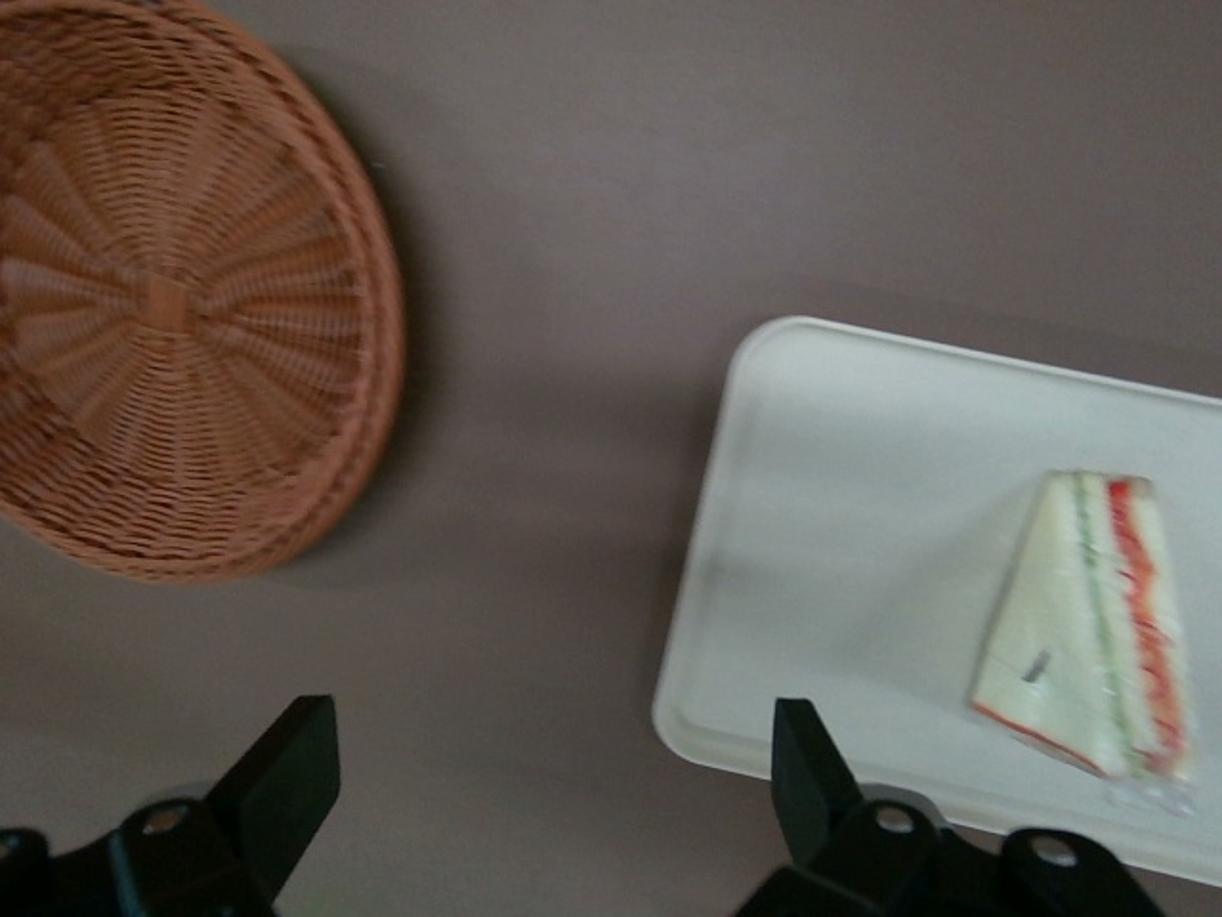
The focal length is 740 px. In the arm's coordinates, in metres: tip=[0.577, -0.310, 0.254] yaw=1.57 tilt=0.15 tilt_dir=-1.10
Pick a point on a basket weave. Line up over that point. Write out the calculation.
Basket weave: at (201, 304)
Going straight down, the gripper lands at: (650, 459)
Gap right in the picture ≈ -0.245 m
Gap up in the picture ≈ 0.086 m
Picture right, in the arm's axes = (cos(yaw), sin(yaw)) = (cos(1.57), sin(1.57)) = (0.001, 1.000)
Picture up, in the arm's axes = (-sin(yaw), cos(yaw)) = (-1.000, 0.001)
Move = gap right × picture right + gap up × picture up = -0.245 × (0.001, 1.000) + 0.086 × (-1.000, 0.001) = (-0.086, -0.245) m
Goal = tip + move = (0.577, -0.310) + (-0.086, -0.245) = (0.491, -0.555) m
Distance to move = √((-0.086)² + (-0.245)²) = 0.260 m
Lined up before the move (within 0.02 m)? 0.260 ≥ 0.02, so no
